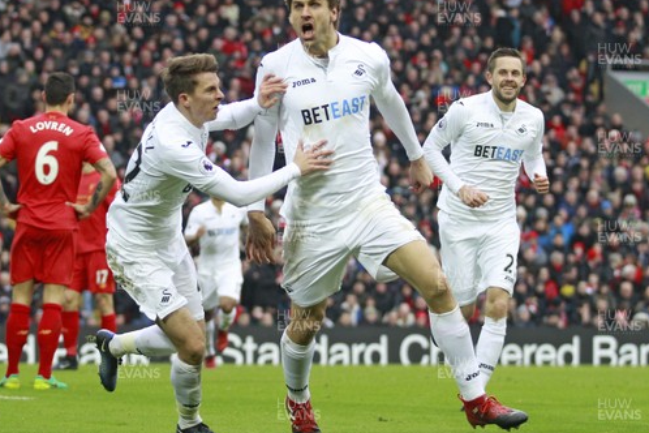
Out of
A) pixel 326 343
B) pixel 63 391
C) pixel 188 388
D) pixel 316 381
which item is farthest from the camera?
pixel 326 343

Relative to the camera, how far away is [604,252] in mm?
26918

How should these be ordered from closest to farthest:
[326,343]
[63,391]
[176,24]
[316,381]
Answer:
[63,391] → [316,381] → [326,343] → [176,24]

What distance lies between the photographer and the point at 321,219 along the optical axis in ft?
32.3

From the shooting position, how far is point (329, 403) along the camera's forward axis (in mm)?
13713

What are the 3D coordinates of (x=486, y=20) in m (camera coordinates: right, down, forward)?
(3.44, -4.16, 32.41)

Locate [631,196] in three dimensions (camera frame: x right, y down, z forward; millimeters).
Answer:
(5562, -366, 27728)

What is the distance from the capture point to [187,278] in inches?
405

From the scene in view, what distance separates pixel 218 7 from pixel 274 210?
21.5ft

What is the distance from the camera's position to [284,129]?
9.99 m

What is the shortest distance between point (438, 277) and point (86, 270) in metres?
9.17

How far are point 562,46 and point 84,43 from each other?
10.9 metres

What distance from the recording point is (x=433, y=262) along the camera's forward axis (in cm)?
952

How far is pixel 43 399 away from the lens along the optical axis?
43.1 feet

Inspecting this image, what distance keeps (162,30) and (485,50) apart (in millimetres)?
6879

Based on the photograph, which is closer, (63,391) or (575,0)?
(63,391)

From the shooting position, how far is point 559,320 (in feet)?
83.6

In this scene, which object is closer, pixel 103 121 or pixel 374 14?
pixel 103 121

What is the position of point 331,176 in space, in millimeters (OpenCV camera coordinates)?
(46, -255, 9788)

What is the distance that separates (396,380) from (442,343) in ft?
26.4

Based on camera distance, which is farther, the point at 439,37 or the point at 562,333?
the point at 439,37

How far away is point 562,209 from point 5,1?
1064 cm

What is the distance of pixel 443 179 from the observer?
41.0 ft
